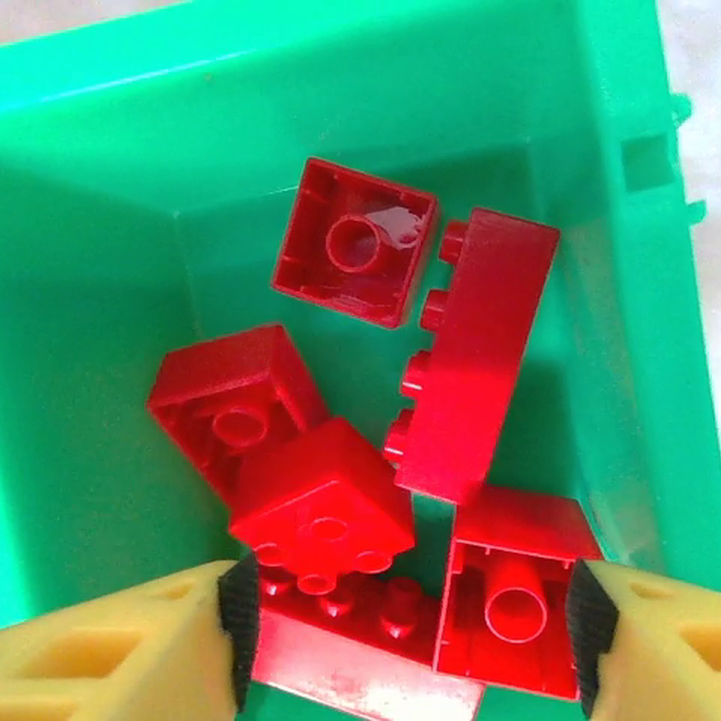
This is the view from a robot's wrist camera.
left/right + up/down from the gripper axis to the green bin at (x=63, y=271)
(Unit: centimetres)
Left by 7.2 centimetres, up by 3.7 centimetres
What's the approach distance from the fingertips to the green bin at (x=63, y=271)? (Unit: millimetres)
50 millimetres
